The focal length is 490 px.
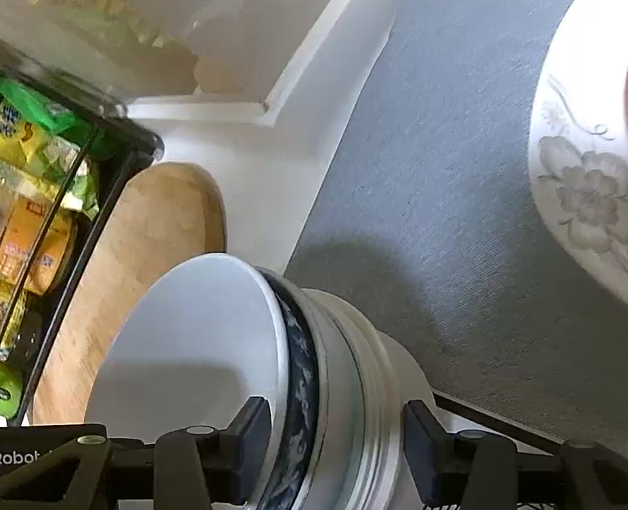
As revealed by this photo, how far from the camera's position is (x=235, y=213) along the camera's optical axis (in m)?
0.385

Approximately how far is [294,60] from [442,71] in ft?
0.315

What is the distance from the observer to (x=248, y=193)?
1.251ft

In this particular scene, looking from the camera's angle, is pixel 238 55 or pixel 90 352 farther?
pixel 90 352

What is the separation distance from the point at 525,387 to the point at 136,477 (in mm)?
152

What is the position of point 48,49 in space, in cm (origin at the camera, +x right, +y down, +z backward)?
(-26.7, -21.1, -42.6)

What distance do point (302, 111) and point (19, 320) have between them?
16.25 inches

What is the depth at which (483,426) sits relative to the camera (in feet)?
0.609

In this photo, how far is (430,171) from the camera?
0.255 meters

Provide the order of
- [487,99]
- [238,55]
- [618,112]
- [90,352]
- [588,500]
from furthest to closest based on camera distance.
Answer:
[90,352] > [238,55] > [487,99] > [618,112] > [588,500]

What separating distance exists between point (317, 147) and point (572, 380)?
0.720 feet

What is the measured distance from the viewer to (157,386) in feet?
0.639

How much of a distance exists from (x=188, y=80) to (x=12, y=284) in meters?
0.341

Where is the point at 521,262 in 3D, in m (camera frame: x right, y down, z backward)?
(0.088, 0.002, -0.202)

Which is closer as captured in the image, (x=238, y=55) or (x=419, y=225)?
(x=419, y=225)

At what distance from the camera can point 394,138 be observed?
281 mm

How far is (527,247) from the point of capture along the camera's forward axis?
0.666 feet

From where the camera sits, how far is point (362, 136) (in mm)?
300

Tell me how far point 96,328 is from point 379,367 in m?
0.370

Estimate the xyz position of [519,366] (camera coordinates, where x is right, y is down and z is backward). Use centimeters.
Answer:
(8.1, 4.4, -18.5)

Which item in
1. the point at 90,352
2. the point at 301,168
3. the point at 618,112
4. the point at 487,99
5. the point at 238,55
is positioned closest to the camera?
the point at 618,112

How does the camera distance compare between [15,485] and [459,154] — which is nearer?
[15,485]

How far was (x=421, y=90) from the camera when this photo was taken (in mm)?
279
